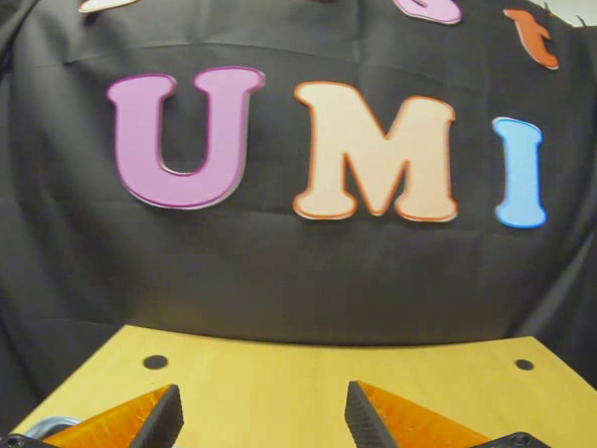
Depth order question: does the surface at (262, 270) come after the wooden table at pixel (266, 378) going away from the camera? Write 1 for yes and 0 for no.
1
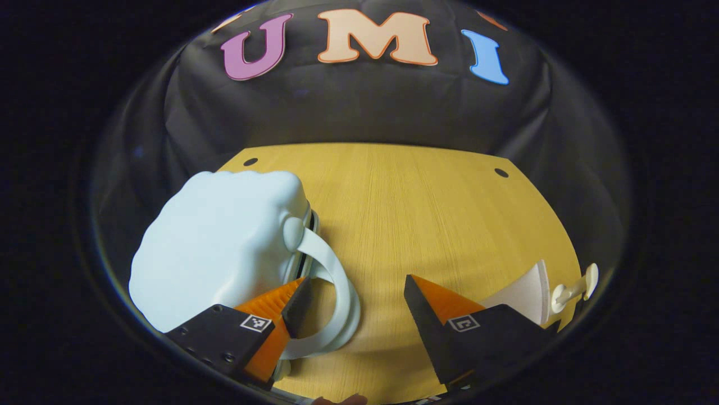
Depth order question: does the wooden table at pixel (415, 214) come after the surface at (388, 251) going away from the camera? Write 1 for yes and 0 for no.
1
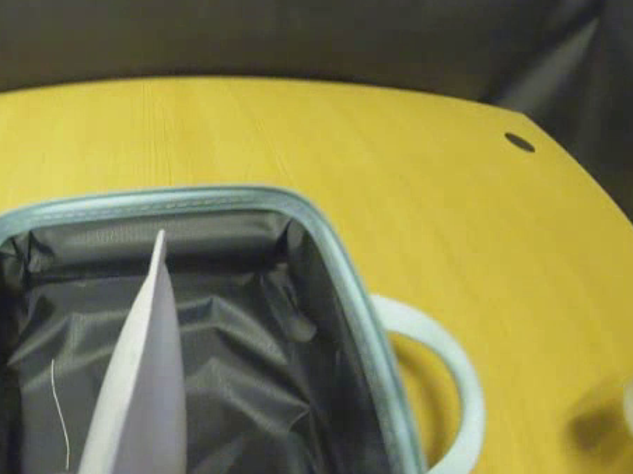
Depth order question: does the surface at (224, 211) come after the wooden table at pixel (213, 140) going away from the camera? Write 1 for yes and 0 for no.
0
